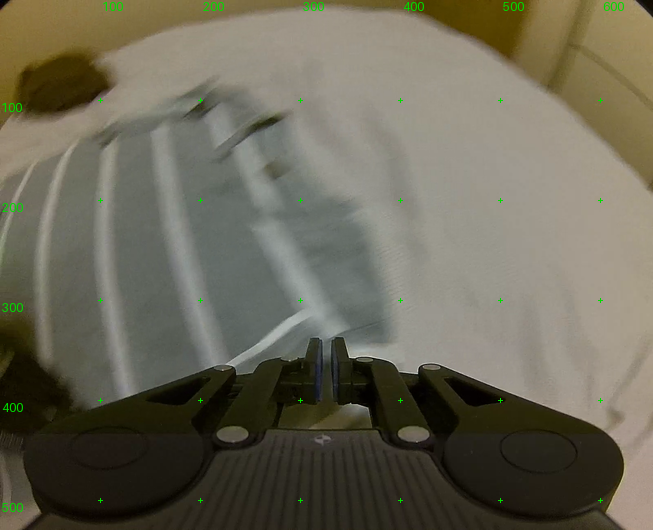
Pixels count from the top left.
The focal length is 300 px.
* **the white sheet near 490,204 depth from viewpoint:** 25.4 cm
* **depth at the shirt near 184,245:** 22.5 cm
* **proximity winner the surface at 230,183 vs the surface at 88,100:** the surface at 230,183
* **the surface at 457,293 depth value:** 20.7 cm
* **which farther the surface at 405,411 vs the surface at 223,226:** the surface at 223,226
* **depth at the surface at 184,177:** 26.1 cm
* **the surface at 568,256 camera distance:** 22.7 cm
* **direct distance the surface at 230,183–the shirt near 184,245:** 7.4 cm
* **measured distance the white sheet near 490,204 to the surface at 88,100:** 61.4 cm
